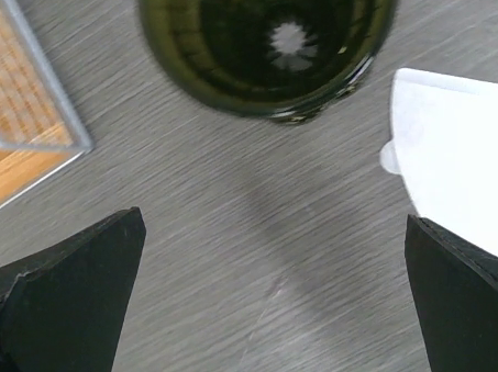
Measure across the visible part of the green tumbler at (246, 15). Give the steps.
Physical span ≈ 10.1 cm
Edge pixels: (140, 15), (394, 15)
Span in pixels = 394 − 140 = 254 px
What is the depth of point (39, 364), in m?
0.088
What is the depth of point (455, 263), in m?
0.107
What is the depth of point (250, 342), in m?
0.274
